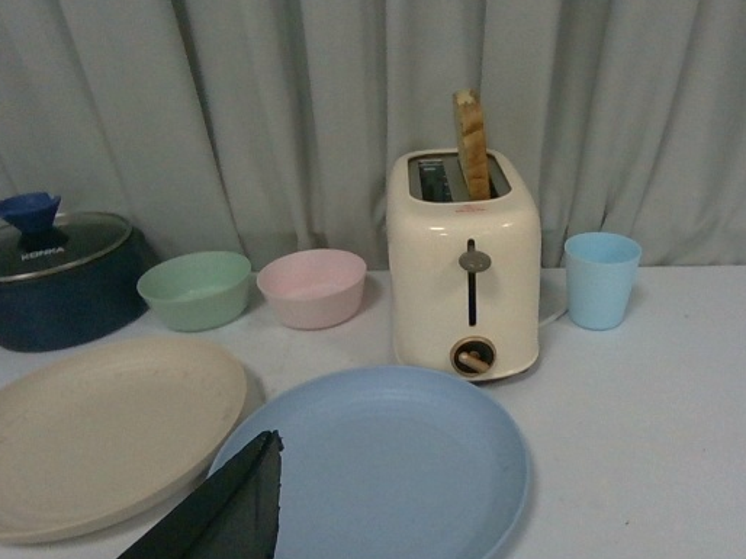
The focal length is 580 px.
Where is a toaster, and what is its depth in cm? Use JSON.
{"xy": [463, 254], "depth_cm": 44.3}
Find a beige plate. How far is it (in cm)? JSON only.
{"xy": [102, 431], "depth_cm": 47.6}
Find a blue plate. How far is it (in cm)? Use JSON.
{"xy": [405, 465], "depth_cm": 43.7}
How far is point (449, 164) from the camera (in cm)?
58.5
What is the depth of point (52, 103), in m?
0.59
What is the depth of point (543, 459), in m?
0.45
